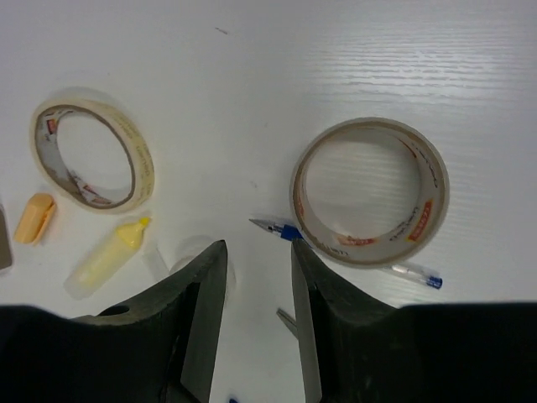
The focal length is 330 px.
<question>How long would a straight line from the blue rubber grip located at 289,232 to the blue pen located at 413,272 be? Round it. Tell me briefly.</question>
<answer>Roughly 0.09 metres.</answer>
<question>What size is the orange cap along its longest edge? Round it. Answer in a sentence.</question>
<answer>I'd put the orange cap at 0.04 metres.</answer>
